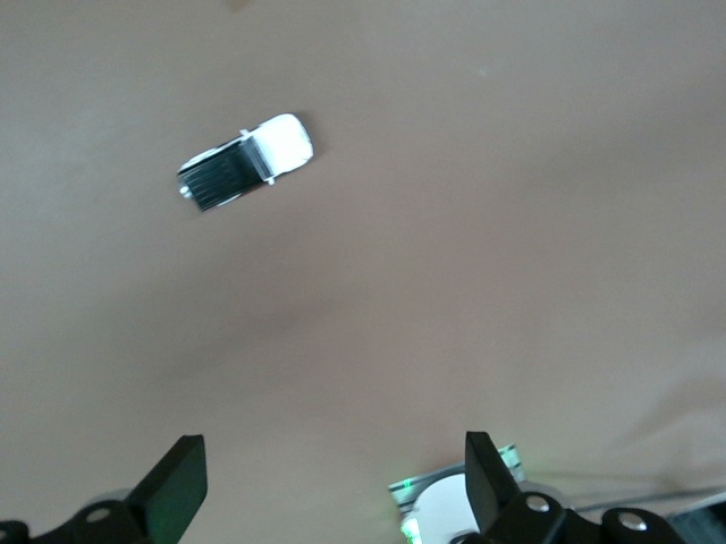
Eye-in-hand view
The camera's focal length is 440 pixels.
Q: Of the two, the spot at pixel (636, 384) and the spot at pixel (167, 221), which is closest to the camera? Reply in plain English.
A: the spot at pixel (167, 221)
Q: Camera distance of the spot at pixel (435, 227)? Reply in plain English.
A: Close to 49.5 cm.
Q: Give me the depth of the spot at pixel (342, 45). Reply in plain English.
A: About 41.8 cm.
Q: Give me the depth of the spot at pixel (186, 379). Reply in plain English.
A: Maybe 55.6 cm.
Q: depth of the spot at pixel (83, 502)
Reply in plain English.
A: Roughly 62.8 cm.
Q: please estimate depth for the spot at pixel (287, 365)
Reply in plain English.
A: Somewhere near 55.7 cm.
